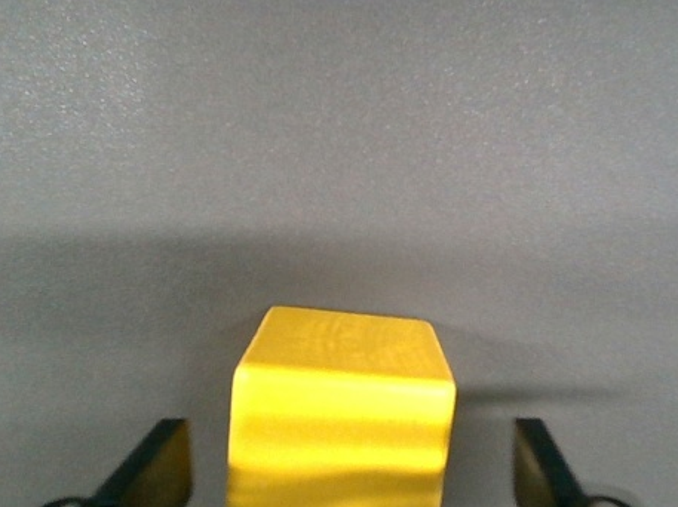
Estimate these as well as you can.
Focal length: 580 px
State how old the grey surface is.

Can't tell from the photo.

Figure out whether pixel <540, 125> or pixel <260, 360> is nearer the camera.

pixel <260, 360>

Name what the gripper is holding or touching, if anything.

It doesn't appear to be holding anything, as there are gaps between its jaws and the yellow block.

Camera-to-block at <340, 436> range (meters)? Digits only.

0.128

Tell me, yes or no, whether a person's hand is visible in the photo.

No, there is no hand in view.

